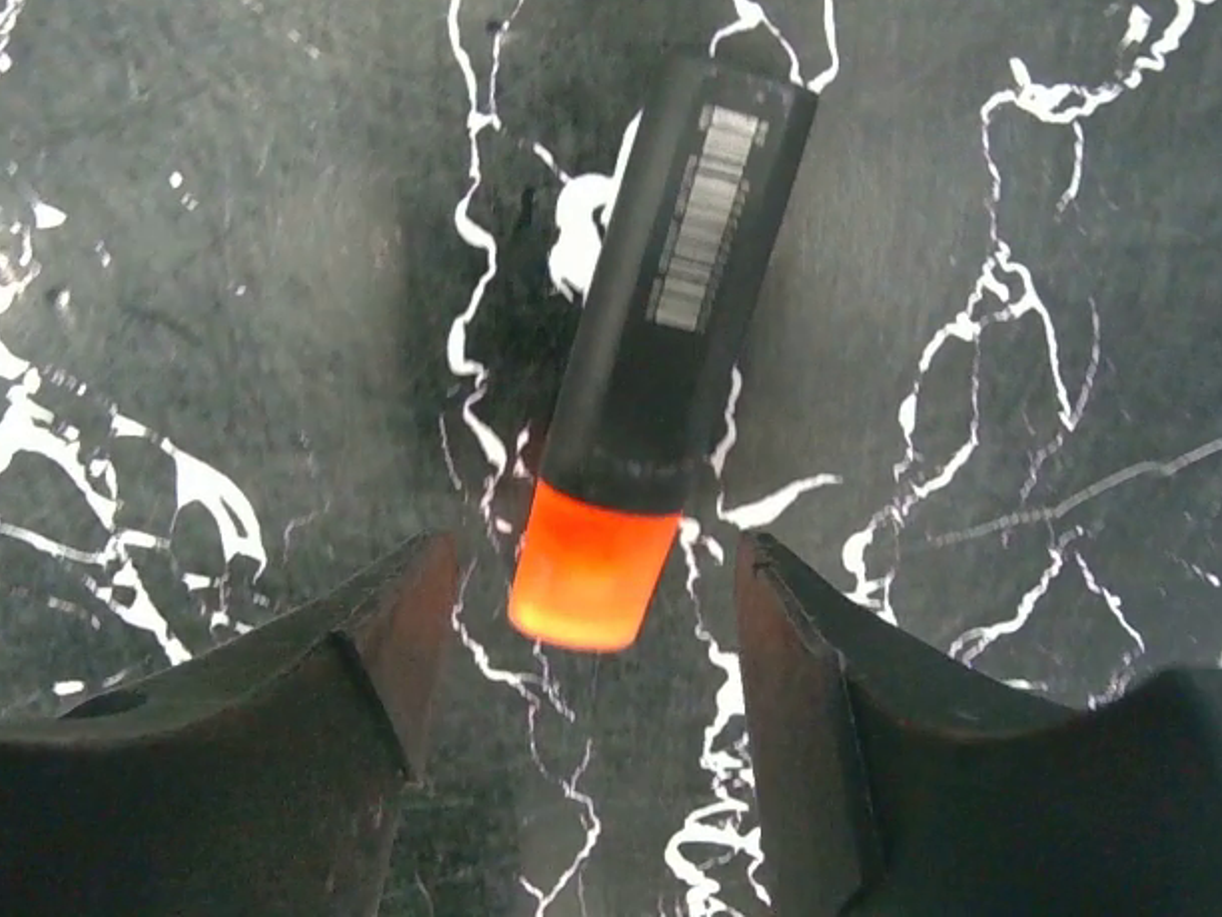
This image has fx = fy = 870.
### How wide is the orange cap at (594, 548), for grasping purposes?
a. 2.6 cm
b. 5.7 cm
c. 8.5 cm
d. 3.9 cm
a. 2.6 cm

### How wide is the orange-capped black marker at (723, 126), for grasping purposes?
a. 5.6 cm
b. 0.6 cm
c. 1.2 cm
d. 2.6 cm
d. 2.6 cm

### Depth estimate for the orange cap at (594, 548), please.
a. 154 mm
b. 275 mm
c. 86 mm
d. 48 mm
a. 154 mm

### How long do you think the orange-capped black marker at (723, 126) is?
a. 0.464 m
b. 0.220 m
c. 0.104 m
c. 0.104 m

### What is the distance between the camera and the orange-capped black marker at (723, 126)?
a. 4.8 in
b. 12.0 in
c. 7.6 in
a. 4.8 in

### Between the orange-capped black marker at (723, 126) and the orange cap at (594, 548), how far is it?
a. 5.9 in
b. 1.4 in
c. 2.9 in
c. 2.9 in

